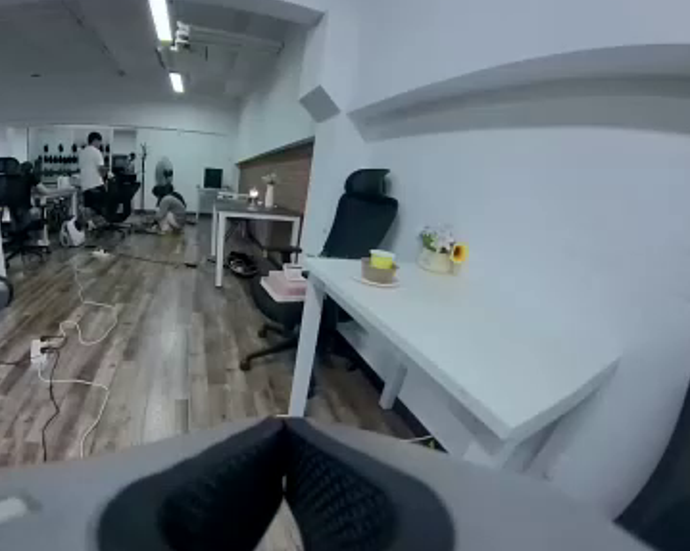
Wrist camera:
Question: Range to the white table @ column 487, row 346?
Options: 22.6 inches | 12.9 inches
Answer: 22.6 inches

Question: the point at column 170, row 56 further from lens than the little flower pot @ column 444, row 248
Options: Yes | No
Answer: Yes

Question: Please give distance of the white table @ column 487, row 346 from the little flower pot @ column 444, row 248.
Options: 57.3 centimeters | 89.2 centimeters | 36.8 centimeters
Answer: 57.3 centimeters

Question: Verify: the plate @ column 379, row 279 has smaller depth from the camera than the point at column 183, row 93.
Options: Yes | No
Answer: Yes

